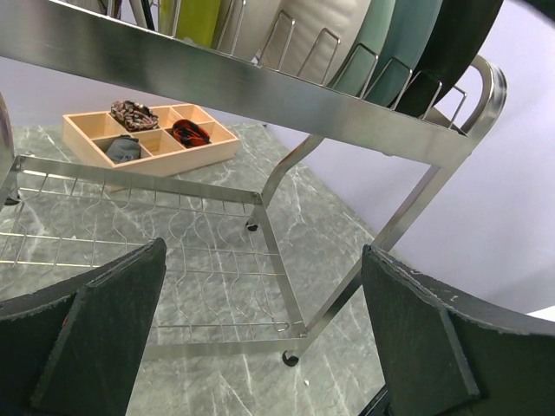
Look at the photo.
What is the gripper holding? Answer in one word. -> Nothing
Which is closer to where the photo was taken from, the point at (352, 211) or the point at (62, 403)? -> The point at (62, 403).
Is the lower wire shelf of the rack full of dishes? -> No, it's empty.
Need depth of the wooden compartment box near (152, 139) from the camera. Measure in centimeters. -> 67.4 centimetres.
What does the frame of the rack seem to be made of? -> It seems to be made of shiny silver metal.
